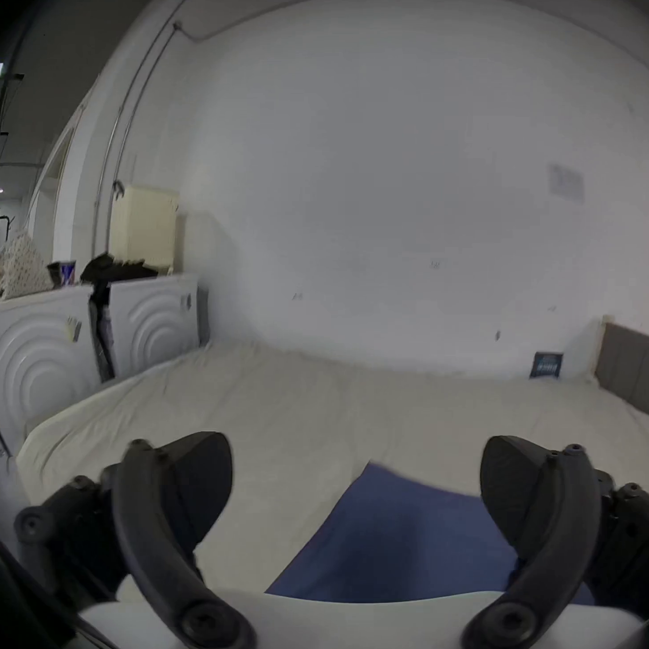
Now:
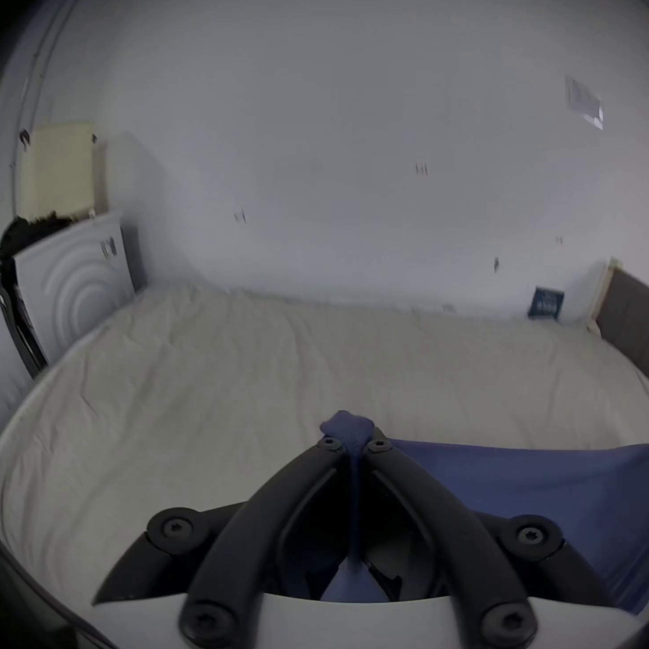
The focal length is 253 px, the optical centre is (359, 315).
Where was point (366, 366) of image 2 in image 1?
[389, 404]
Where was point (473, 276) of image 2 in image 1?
[479, 345]
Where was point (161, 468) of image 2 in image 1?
[236, 447]
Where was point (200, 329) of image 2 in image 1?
[264, 373]
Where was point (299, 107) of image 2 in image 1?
[345, 215]
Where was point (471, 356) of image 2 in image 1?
[471, 403]
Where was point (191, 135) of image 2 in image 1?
[261, 226]
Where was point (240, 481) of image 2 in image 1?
[296, 458]
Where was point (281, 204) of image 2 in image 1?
[331, 289]
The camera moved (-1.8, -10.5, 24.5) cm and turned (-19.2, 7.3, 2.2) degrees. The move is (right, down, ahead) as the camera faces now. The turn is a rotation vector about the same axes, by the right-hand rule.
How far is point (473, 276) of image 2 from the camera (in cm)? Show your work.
In image 1: (479, 345)
Lens distortion: too large to triangulate
Depth by eye ~ 89.0 cm
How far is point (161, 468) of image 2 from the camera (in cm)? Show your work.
In image 1: (236, 447)
Lens distortion: too large to triangulate
Depth by eye ~ 27.8 cm
